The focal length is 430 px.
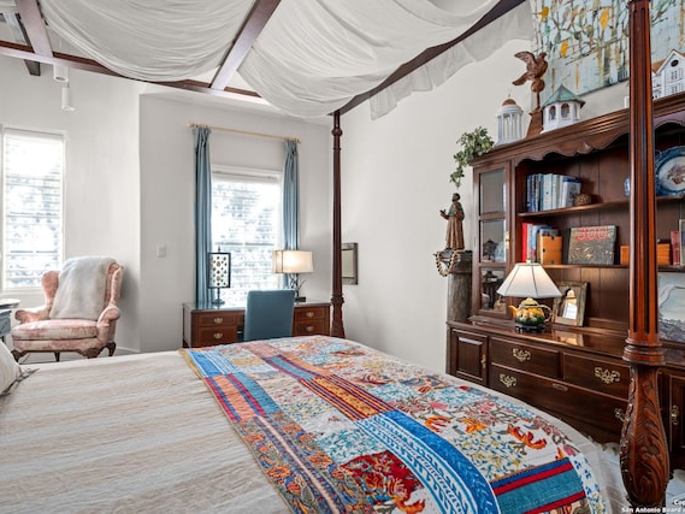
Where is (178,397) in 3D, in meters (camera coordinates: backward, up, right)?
(-1.46, -0.48, -0.56)

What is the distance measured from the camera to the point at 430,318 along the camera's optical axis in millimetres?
3767

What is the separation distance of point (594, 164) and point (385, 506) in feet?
7.66

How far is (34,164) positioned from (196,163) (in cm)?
175

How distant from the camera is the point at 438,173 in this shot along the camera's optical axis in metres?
3.66

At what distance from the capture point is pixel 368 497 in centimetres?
89

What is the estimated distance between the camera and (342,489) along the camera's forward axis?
90cm

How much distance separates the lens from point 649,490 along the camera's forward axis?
3.79ft

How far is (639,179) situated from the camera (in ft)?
4.02

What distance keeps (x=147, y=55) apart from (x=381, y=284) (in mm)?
3079

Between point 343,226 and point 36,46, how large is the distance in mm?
3565

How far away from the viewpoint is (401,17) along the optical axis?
180 cm

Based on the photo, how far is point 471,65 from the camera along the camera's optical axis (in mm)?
3302

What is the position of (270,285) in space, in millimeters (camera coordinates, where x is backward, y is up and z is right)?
(-5107, -345, -864)

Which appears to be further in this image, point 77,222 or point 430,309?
point 77,222

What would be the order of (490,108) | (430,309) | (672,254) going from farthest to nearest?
(430,309) > (490,108) > (672,254)

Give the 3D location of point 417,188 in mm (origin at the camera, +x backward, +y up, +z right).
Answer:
(-3937, 632, 687)

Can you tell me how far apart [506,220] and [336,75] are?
1.36 meters

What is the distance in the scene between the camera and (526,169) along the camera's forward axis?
267cm

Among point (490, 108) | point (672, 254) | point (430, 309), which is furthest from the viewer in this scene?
point (430, 309)

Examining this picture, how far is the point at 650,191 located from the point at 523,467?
839 mm

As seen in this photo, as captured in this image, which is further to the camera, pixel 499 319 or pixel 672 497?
pixel 499 319

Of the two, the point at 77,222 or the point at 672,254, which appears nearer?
the point at 672,254
